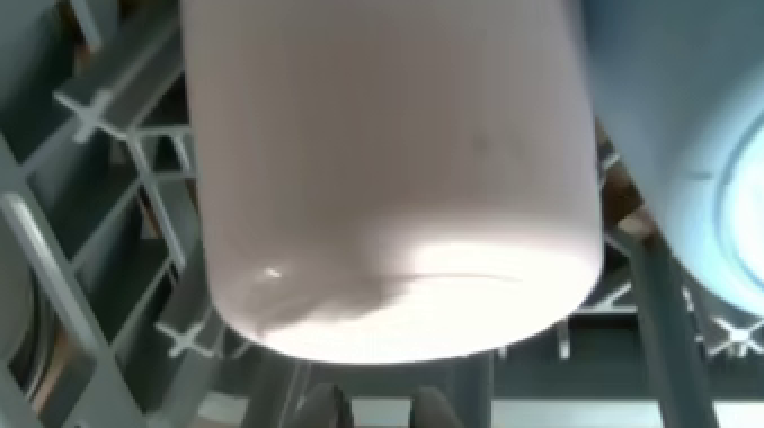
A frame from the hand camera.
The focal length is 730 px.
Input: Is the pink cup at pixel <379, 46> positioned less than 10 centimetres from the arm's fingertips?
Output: Yep.
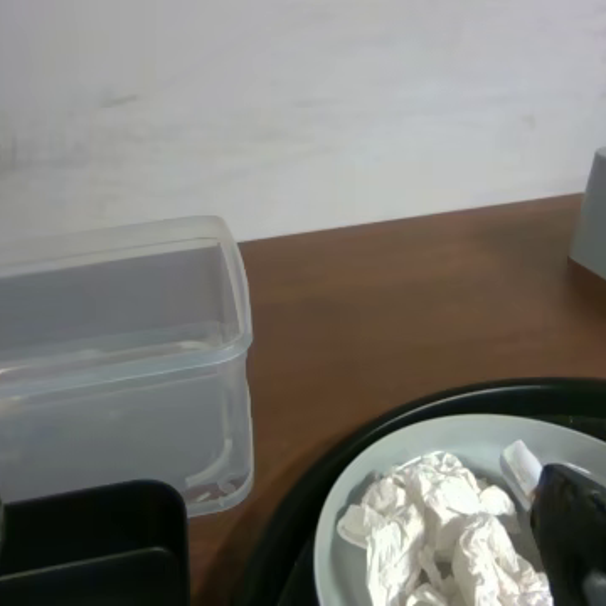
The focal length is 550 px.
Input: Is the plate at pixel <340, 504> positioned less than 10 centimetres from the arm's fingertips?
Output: Nope.
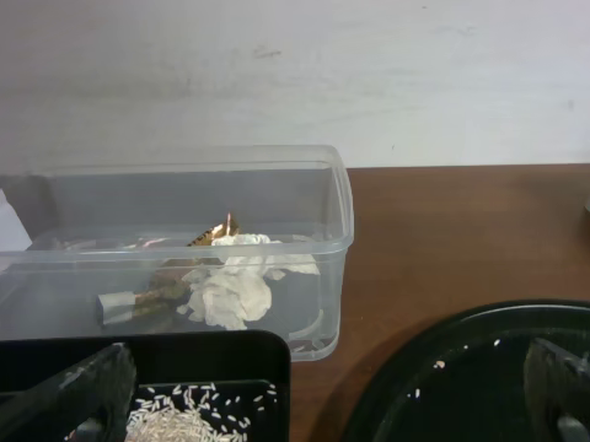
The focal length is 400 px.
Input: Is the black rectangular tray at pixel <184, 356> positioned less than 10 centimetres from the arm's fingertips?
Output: Nope.
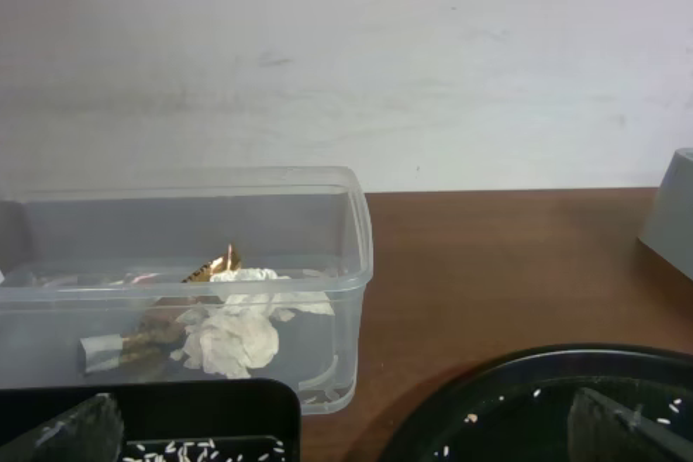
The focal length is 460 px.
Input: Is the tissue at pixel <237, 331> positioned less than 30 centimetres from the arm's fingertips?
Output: Yep.
